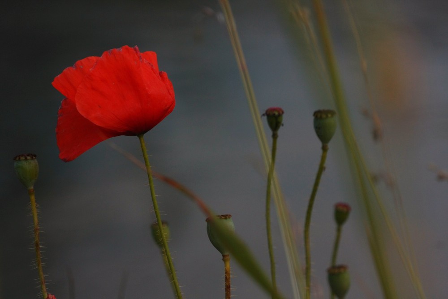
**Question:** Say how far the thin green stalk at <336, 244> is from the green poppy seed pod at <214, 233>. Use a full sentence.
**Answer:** distance from the thin green stalk at <336, 244> to the green poppy seed pod at <214, 233> is roughly 8.7 cm

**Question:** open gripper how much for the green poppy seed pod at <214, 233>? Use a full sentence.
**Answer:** The breadth of the green poppy seed pod at <214, 233> is about 1.2 cm.

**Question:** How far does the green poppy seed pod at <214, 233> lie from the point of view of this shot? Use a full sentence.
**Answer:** In camera coordinates, the green poppy seed pod at <214, 233> has a depth of 33.1 cm.

